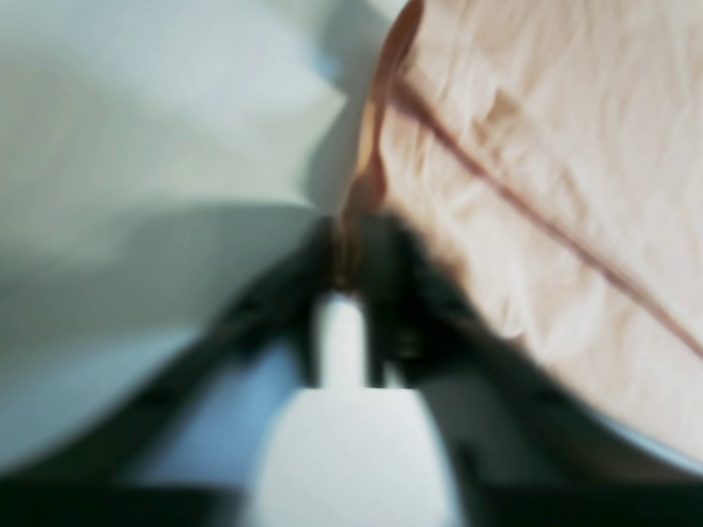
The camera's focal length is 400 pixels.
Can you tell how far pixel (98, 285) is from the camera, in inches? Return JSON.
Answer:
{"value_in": 4.1}
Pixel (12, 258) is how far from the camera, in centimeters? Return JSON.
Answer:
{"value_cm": 9.6}
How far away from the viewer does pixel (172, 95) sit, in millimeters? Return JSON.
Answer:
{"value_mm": 112}
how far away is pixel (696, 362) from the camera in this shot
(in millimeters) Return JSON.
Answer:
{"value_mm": 238}
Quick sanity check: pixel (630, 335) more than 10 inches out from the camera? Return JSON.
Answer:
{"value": false}
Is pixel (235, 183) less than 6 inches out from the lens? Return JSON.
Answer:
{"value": true}
